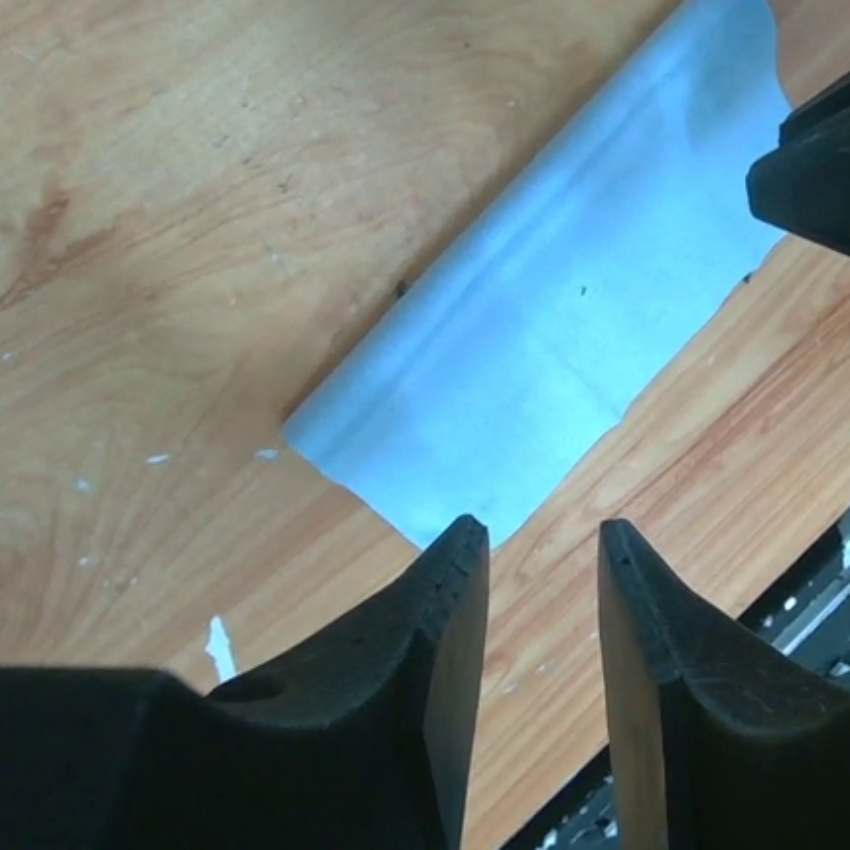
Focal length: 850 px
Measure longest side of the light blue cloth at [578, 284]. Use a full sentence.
From one end to the other, the light blue cloth at [578, 284] is roughly 0.141 m.
